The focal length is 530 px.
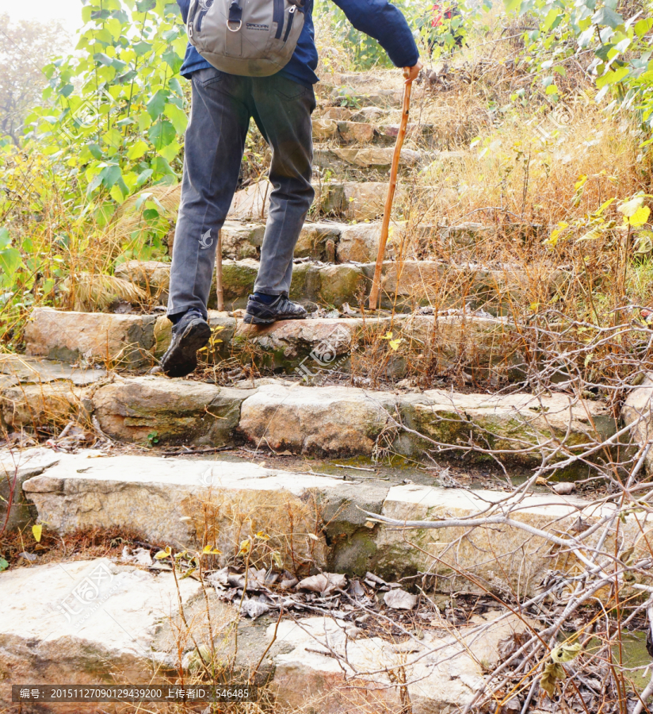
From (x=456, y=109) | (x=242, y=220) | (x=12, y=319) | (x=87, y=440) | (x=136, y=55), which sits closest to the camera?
(x=87, y=440)

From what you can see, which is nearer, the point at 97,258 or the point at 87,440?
the point at 87,440

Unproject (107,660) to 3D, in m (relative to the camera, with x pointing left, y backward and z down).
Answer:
(0.54, -1.30, 0.75)

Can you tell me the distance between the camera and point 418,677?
1191 mm

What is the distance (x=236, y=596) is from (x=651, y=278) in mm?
1992

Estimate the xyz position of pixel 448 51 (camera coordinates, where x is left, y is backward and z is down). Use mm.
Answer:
(-1550, -6703, -3893)

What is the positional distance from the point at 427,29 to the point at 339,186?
4.10 metres

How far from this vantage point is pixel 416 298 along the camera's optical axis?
2.57 metres

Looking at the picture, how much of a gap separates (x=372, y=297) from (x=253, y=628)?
165 centimetres

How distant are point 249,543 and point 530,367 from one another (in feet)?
3.75

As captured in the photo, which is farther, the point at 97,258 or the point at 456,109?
the point at 456,109

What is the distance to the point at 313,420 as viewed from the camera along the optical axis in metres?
2.06

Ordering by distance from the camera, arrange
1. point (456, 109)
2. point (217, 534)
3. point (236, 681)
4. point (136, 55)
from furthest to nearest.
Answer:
1. point (456, 109)
2. point (136, 55)
3. point (217, 534)
4. point (236, 681)

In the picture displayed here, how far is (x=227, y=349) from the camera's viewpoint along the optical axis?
8.52 ft

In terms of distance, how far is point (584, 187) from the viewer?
8.87ft

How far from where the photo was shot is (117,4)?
2.96 metres

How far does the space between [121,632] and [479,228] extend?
2502 mm

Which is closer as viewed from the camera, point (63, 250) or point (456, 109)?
point (63, 250)

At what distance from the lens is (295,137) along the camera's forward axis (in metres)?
2.25

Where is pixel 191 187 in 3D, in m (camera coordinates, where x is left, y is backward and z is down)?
(0.55, -2.16, -0.69)

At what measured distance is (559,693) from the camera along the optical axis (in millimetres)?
1161

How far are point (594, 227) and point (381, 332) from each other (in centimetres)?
93

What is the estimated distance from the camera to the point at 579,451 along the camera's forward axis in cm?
180
